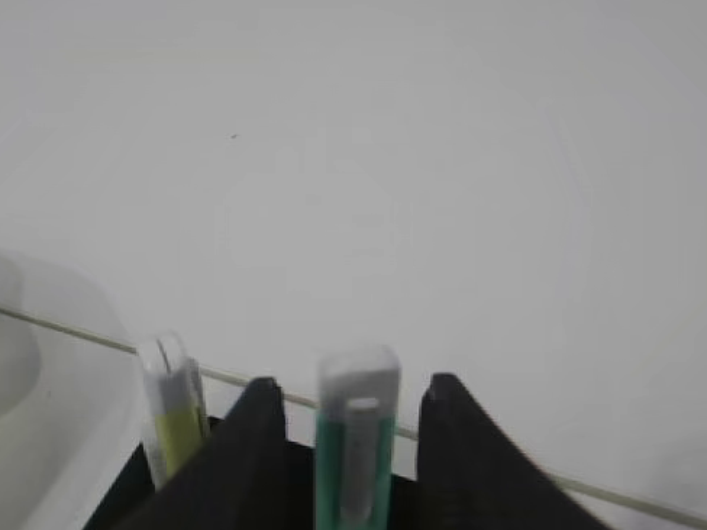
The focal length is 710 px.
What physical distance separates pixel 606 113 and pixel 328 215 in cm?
19.7

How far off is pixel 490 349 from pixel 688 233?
13.3cm

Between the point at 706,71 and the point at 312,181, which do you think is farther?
the point at 706,71

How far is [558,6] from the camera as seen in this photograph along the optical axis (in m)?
0.564

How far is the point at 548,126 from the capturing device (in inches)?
17.25

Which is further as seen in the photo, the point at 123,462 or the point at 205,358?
the point at 205,358

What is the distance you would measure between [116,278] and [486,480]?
0.976ft

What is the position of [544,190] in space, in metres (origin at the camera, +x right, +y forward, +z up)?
(0.105, 0.391, 0.041)

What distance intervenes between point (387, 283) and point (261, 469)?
250 mm

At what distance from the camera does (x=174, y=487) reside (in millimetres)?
84

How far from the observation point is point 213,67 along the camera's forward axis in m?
0.506

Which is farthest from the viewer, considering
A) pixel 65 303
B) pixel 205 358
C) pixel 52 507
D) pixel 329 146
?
pixel 329 146

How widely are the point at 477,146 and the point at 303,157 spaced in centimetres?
10.4

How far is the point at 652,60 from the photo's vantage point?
1.623ft

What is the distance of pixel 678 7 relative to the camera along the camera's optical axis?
55.5 cm

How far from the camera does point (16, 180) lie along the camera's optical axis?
0.413 m

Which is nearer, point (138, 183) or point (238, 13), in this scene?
point (138, 183)

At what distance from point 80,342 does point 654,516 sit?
0.243m

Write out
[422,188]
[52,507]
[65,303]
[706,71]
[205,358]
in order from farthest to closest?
[706,71] → [422,188] → [65,303] → [205,358] → [52,507]

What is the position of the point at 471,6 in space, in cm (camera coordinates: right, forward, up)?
(9.5, 56.8, 20.8)

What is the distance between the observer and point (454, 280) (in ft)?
1.121

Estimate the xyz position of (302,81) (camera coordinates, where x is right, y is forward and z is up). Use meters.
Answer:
(-0.035, 0.488, 0.127)

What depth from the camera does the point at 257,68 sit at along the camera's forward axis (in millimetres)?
504
